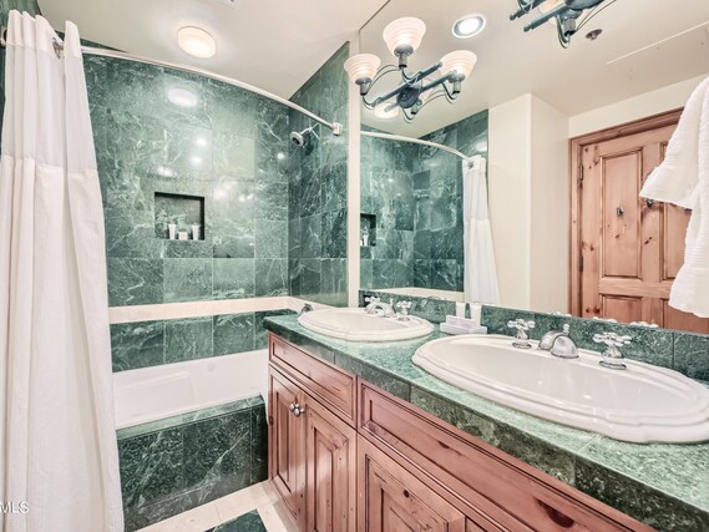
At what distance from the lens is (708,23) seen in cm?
83

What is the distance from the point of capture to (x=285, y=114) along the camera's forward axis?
100 inches

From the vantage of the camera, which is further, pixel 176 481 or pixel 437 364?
pixel 176 481

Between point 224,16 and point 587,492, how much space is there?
2297 millimetres

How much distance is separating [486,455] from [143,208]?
2.27 metres

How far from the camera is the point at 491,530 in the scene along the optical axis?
61cm

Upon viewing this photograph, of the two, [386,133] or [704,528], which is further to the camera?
[386,133]

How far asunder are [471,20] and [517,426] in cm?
151

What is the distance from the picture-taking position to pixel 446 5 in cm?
135

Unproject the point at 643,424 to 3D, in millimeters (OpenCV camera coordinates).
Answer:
(481, 265, 536)

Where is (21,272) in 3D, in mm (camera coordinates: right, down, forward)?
(-1020, 19, 869)

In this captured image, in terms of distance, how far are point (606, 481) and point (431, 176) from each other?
50.6 inches

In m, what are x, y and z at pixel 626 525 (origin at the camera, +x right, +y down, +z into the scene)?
(0.38, 0.36, 0.45)

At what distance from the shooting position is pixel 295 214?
95.7 inches

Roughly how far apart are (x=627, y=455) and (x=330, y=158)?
1.89 meters

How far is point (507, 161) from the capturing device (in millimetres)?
1224

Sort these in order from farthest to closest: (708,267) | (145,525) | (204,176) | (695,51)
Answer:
(204,176)
(145,525)
(695,51)
(708,267)

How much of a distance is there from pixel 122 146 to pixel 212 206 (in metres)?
0.63

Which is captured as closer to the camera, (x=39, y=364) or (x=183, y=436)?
(x=39, y=364)

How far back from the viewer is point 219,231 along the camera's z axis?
7.31 feet

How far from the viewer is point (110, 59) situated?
1.82 m

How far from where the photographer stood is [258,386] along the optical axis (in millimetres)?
2173

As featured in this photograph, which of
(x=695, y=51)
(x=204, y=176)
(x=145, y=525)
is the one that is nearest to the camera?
(x=695, y=51)
